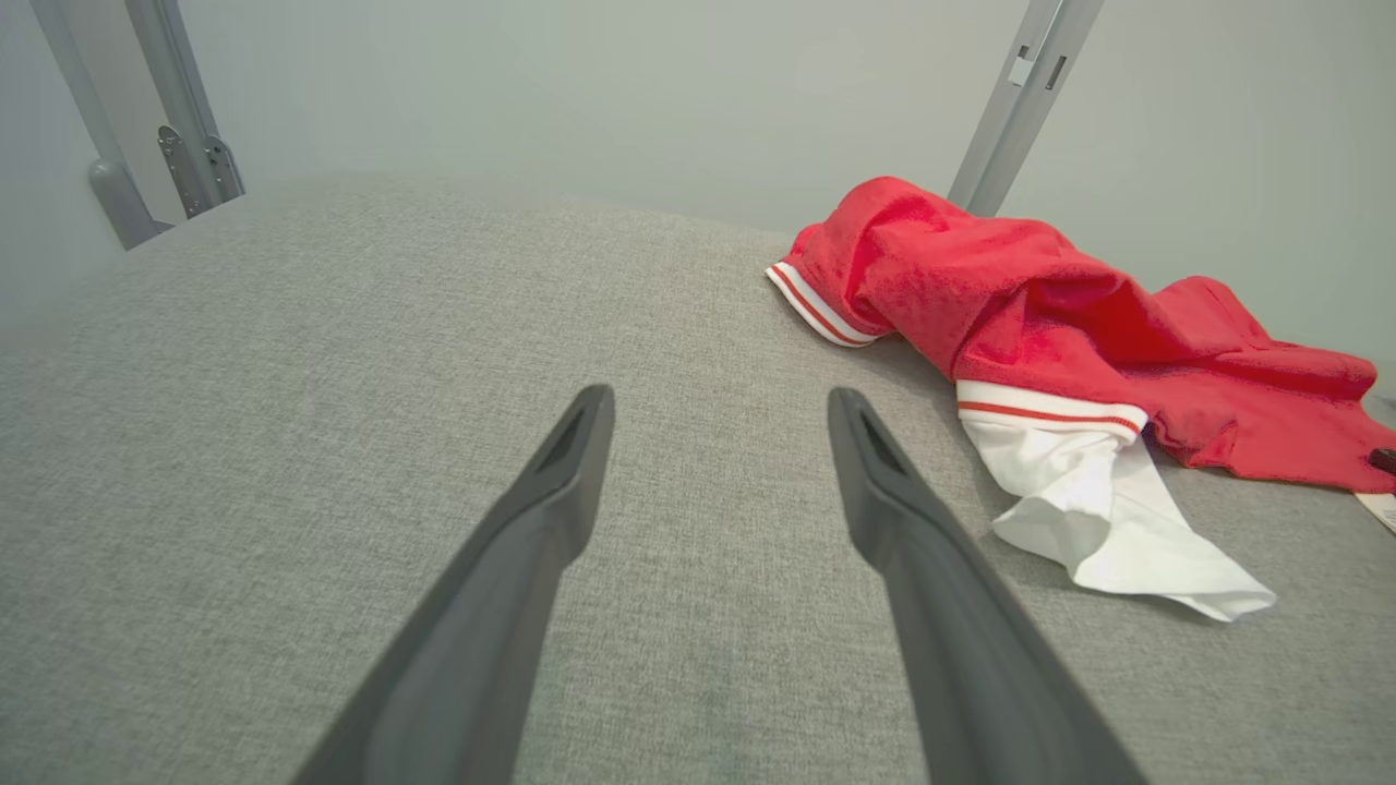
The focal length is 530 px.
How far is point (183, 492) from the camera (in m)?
0.17
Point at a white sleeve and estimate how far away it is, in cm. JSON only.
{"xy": [1093, 519], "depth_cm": 17.1}
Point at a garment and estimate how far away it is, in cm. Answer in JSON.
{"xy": [909, 276], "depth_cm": 23.5}
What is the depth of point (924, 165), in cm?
63.5
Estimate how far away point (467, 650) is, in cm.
5.9
